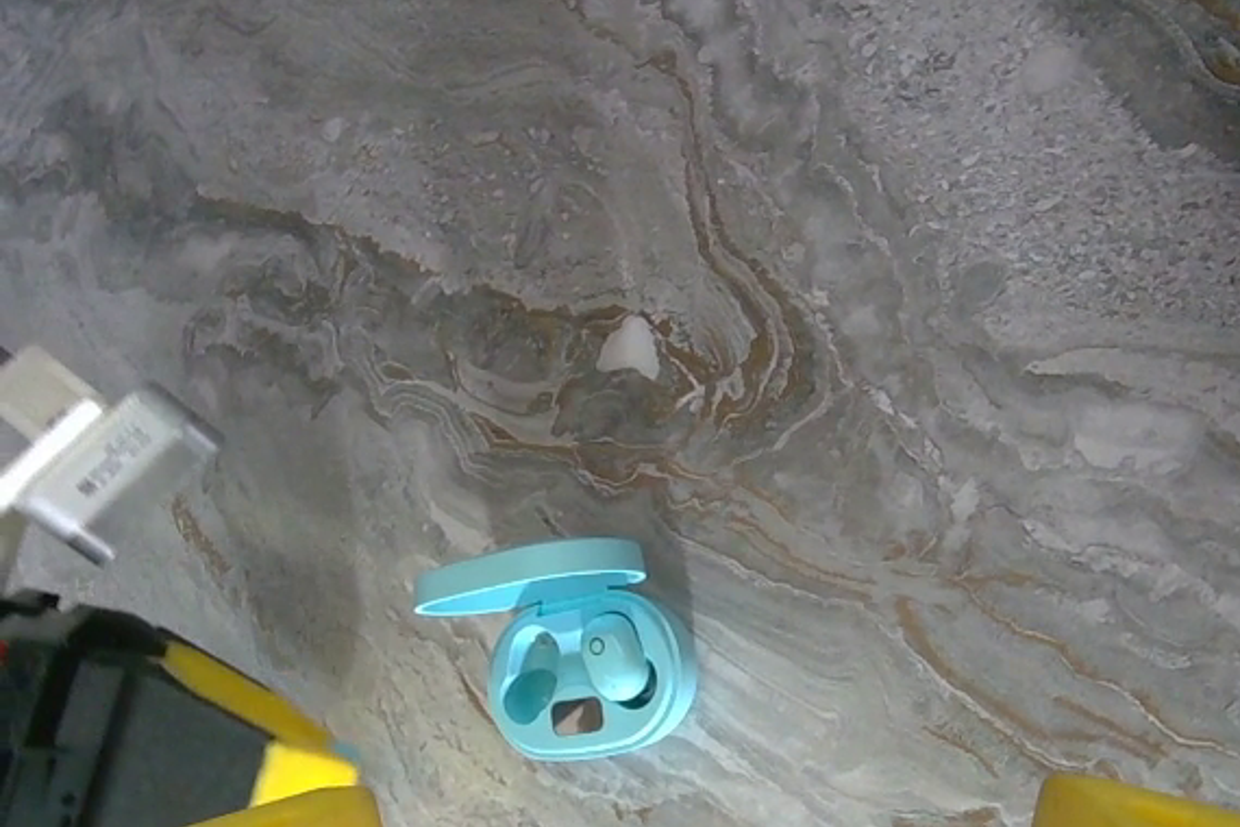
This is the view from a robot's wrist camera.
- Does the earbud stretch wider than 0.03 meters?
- No
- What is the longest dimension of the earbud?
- Approx. 0.021 meters
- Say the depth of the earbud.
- Approx. 0.205 meters
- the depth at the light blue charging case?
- Approx. 0.217 meters
